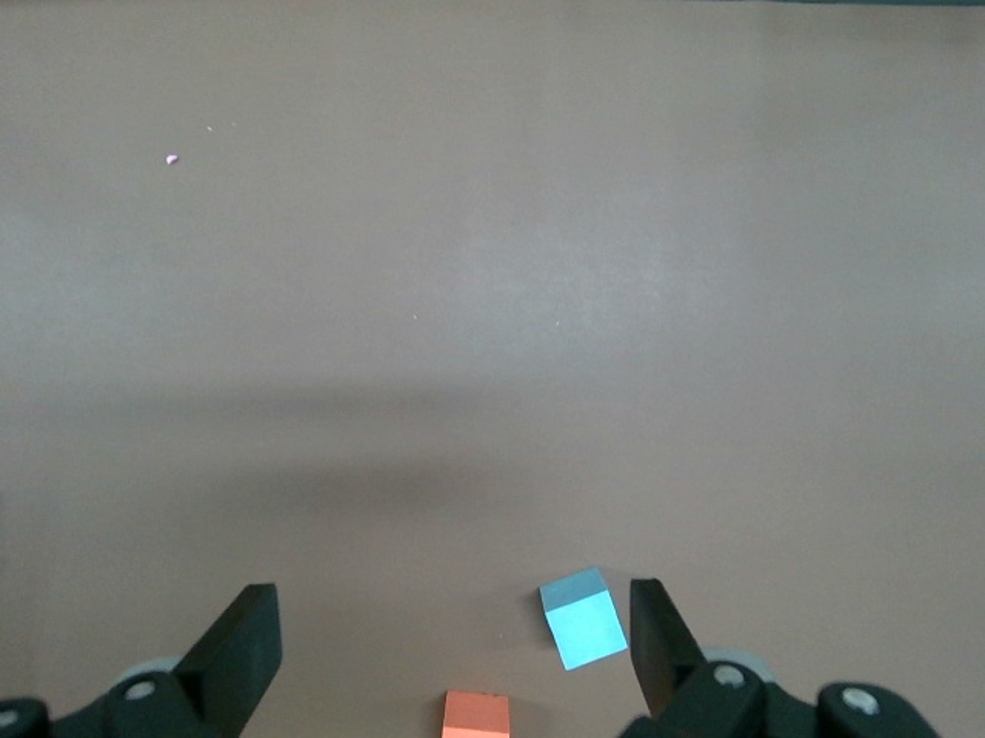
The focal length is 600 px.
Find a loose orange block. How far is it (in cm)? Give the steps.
Pixel: (476, 714)
Endpoints: (444, 714), (510, 714)
Size in pixels = 510 - 444 = 66 px
True size ≈ 6.3 cm
Depth = focal length × true size / size in pixels = 600 × 6.3 / 66 = 57.3 cm
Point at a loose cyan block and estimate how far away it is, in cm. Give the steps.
Pixel: (585, 618)
Endpoints: (549, 630), (614, 606)
Size in pixels = √((614 - 549)² + (630 - 606)²) = 69 px
True size ≈ 6.3 cm
Depth = focal length × true size / size in pixels = 600 × 6.3 / 69 = 54.8 cm
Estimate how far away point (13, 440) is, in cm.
56.8
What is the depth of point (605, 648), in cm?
53.5
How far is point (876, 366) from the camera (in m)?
0.584
